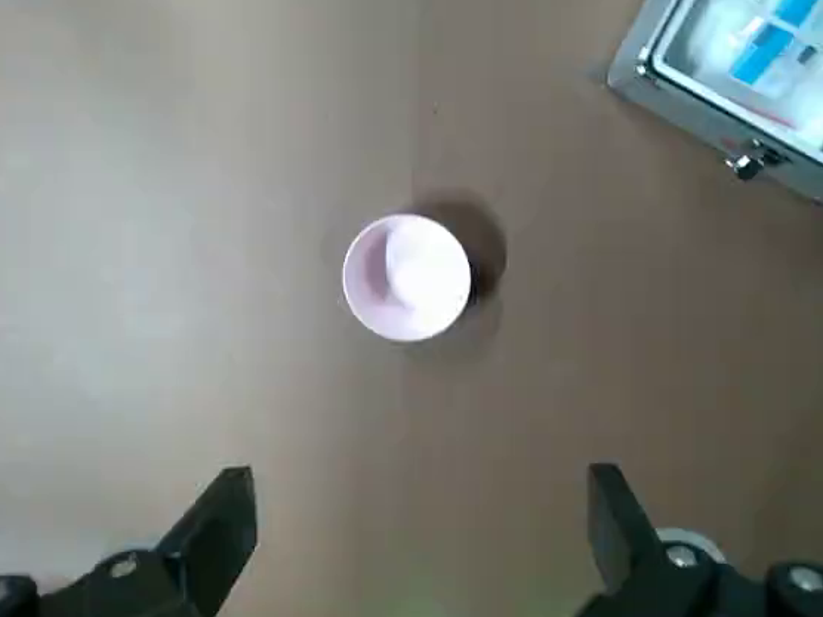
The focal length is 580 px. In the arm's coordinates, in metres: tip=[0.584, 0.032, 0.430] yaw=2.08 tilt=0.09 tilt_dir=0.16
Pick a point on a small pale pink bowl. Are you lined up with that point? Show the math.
Small pale pink bowl: pixel (398, 320)
Spot straight below the gripper: (463, 245)
Gap right in the image ≈ -0.064 m
Gap up in the image ≈ -0.079 m
Image right, in the arm's axes = (cos(yaw), sin(yaw)) = (cos(2.08), sin(2.08)) = (-0.487, 0.873)
Image up, in the arm's axes = (-sin(yaw), cos(yaw)) = (-0.873, -0.487)
Move = gap right × image right + gap up × image up = -0.064 × (-0.487, 0.873) + (-0.079) × (-0.873, -0.487) = (0.100, -0.017) m
Goal = tip + move = (0.584, 0.032) + (0.100, -0.017) = (0.684, 0.015) m
Length of the move = √(0.100² + (-0.017)²) = 0.101 m
Lined up (within 0.02 m)? 0.101 ≥ 0.02, so no
